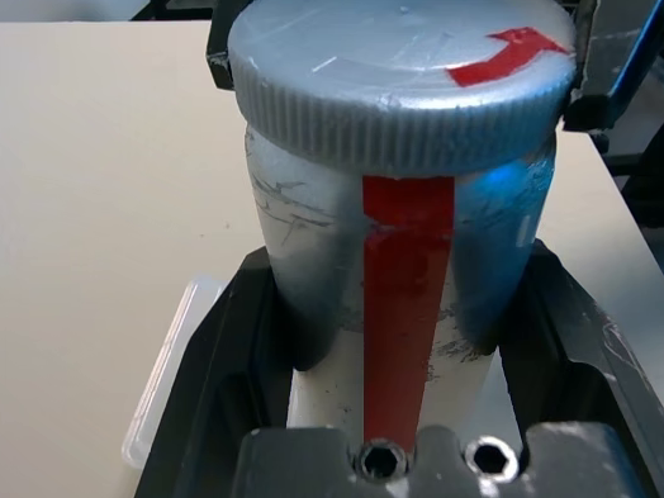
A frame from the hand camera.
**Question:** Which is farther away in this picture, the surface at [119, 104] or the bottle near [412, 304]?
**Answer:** the surface at [119, 104]

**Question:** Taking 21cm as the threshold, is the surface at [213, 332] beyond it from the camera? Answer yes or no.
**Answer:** no

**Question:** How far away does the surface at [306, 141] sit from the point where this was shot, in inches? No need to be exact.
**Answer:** about 3in

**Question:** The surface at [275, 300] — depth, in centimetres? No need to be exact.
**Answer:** about 10cm

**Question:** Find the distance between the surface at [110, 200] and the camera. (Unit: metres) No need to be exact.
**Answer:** about 0.36m

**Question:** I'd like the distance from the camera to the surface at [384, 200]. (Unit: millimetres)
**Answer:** about 69mm

